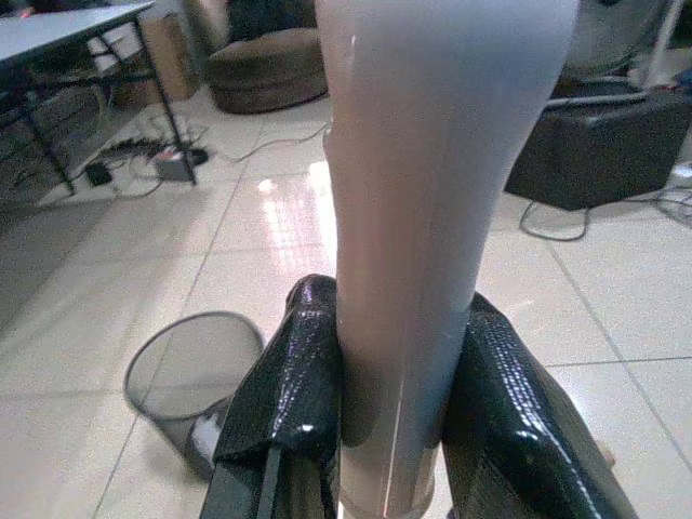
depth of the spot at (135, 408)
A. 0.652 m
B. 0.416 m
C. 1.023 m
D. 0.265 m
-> A. 0.652 m
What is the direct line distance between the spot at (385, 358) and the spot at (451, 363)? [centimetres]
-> 1.1 cm
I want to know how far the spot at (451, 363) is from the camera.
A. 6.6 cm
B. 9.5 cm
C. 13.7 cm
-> A. 6.6 cm
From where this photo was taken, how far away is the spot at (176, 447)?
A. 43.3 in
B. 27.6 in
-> B. 27.6 in
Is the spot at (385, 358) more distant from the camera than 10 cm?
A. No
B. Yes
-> A. No
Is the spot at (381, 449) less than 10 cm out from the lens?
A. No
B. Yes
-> B. Yes
